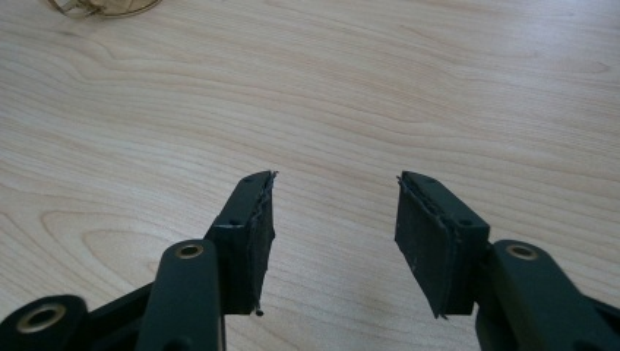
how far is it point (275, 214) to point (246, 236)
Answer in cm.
Somewhere around 8 cm.
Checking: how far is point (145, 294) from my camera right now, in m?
Roughly 0.07 m from the viewpoint.
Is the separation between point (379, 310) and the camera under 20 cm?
Yes.
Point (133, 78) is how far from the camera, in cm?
I'd say 22 cm.
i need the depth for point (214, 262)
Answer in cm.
I'd say 7 cm.
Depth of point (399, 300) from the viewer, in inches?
Somewhere near 5 in.
